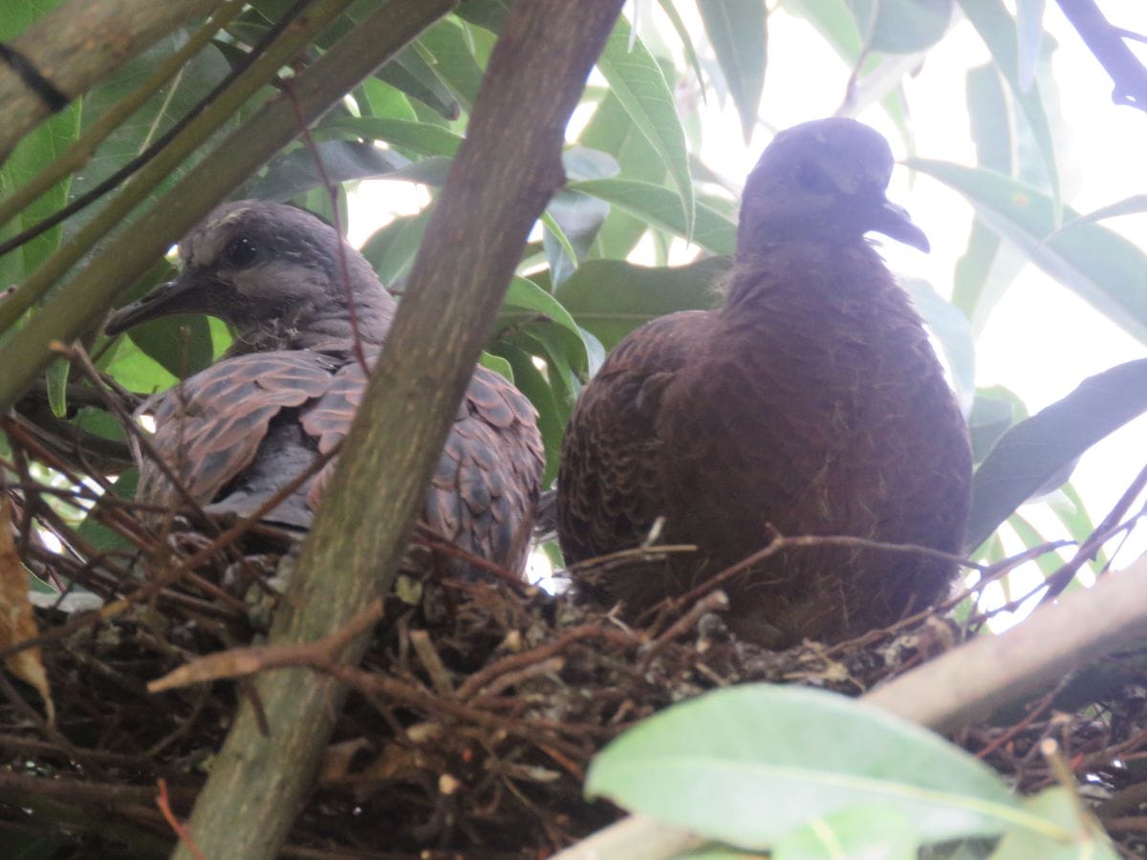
estimated depth of the green leaf at <796, 767>	50 centimetres
the point at <455, 215> camera range	59 centimetres
distance camera to the point at <377, 410>	59 centimetres
